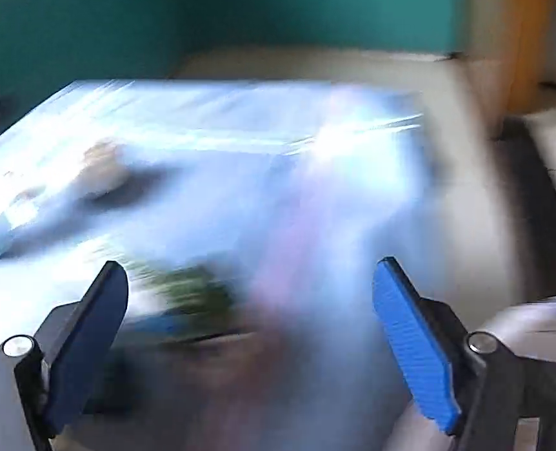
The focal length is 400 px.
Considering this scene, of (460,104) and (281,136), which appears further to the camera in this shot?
(460,104)

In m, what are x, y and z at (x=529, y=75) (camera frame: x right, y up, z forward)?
(0.891, 0.482, 1.112)

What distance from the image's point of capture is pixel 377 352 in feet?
0.713

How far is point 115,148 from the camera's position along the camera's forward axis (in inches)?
13.04

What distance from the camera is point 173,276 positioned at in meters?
0.229

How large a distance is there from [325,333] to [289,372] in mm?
33

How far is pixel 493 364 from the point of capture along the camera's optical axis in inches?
2.77

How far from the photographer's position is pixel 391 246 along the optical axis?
10.58 inches

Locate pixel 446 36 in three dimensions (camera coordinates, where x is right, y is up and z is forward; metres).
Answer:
(0.763, 0.805, 1.502)

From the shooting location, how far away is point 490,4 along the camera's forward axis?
3.324 ft

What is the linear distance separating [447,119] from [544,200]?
471 mm

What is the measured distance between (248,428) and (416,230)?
6.82 inches

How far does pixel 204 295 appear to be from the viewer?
21.5 cm

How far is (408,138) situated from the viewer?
0.311 meters

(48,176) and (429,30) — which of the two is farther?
(429,30)

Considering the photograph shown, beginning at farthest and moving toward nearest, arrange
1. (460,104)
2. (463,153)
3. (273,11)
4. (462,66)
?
1. (273,11)
2. (462,66)
3. (460,104)
4. (463,153)

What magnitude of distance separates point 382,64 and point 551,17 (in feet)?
2.605

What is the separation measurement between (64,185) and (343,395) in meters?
0.282

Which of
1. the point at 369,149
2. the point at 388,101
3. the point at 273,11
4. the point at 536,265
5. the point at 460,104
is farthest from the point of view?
the point at 273,11

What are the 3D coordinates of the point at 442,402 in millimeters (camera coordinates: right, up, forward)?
(33, -37, 70)

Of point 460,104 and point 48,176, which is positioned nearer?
point 48,176

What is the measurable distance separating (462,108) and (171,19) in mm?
1290

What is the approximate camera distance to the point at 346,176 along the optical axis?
0.321m
